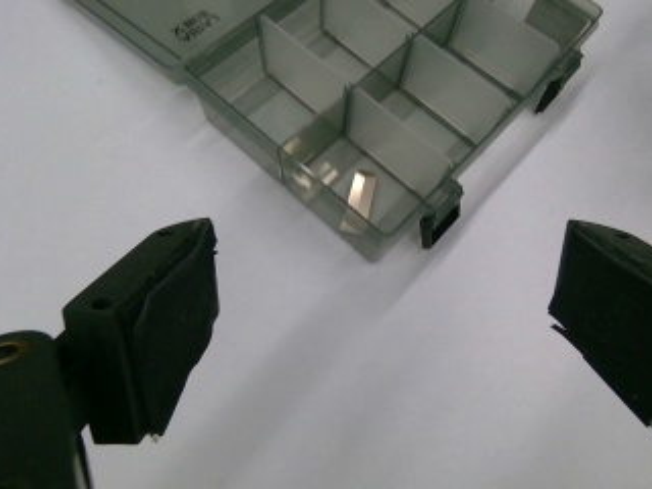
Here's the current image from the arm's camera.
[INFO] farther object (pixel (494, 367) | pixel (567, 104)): pixel (567, 104)
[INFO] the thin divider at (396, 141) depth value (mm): 217
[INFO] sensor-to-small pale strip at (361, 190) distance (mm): 236
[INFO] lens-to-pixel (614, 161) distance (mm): 252
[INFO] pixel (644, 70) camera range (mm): 279
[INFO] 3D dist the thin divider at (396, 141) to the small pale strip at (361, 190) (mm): 33
